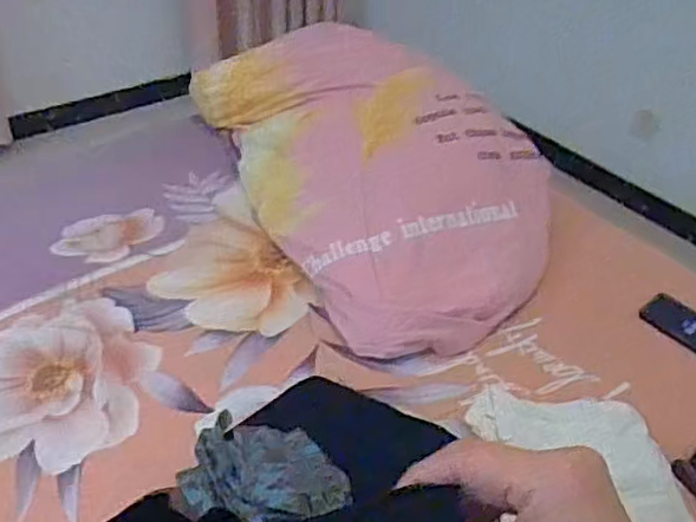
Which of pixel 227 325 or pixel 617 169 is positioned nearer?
pixel 227 325

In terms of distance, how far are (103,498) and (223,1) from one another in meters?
2.193

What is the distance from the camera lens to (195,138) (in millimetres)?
1774

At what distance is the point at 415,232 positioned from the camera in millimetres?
1292

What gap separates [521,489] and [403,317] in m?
0.957

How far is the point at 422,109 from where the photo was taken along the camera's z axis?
56.12 inches

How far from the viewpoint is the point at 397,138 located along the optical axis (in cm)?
140.8

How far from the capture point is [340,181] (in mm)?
1410

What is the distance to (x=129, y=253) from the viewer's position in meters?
1.408

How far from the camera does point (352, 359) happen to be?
1219 millimetres

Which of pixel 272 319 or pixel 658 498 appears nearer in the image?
pixel 658 498

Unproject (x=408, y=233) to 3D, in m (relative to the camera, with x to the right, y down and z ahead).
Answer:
(0.109, -0.050, 1.290)

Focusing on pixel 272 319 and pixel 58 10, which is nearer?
pixel 272 319

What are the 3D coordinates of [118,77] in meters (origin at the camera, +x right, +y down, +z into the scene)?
(-0.891, -0.714, 2.760)

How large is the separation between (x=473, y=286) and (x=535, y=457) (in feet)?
3.355

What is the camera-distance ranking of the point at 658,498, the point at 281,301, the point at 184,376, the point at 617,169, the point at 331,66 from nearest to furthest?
the point at 658,498
the point at 184,376
the point at 281,301
the point at 331,66
the point at 617,169

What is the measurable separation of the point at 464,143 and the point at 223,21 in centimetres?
172.7

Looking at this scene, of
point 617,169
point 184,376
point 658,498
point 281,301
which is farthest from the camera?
point 617,169

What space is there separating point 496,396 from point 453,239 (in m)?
0.309

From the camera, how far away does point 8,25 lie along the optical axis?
7.741ft

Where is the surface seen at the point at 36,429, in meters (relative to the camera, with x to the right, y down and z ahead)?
(-0.483, 0.261, 1.100)

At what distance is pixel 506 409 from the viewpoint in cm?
111.6

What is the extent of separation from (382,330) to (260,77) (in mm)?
721
